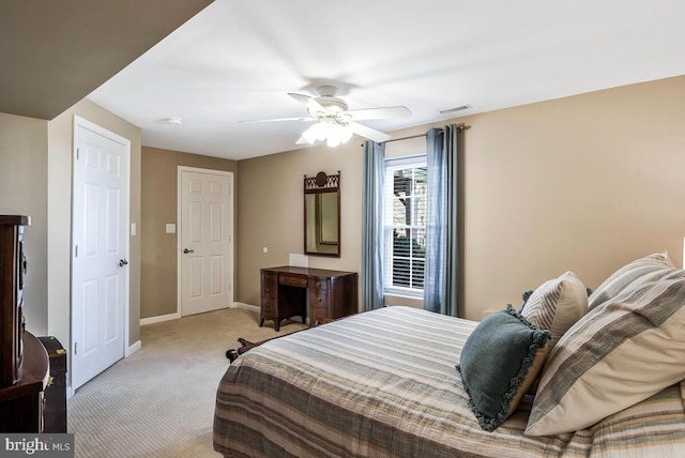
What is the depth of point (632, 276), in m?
1.641
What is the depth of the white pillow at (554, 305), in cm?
145.6
